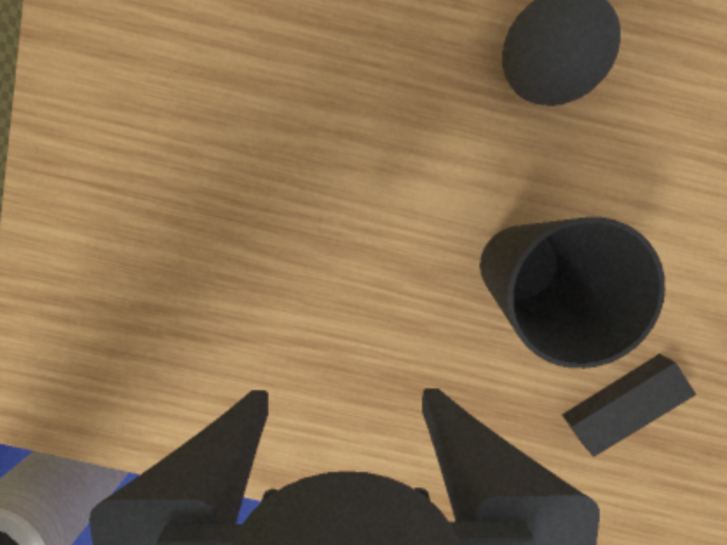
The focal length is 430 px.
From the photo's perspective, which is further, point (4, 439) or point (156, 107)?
point (4, 439)

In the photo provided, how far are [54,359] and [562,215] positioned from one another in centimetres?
41.1

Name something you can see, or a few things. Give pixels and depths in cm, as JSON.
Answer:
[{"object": "ball", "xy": [562, 46], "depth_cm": 24.0}, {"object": "cup", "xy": [576, 288], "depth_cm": 30.0}, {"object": "block", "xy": [628, 404], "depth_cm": 33.4}]

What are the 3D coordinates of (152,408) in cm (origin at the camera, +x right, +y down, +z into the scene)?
(-17.2, 11.1, 34.6)

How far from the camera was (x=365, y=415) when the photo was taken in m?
0.35

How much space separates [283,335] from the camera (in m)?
0.34

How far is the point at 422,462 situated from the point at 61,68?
408 mm

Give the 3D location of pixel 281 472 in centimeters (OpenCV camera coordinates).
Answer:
(-6.9, 16.7, 35.9)

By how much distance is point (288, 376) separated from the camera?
343 mm

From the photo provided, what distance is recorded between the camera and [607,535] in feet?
1.23

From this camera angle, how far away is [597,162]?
0.32 metres

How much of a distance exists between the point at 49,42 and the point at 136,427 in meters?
0.30

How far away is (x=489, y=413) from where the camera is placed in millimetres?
352

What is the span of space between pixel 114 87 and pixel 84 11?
2.12 inches

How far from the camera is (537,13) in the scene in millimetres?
245

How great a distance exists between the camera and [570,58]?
9.50 inches
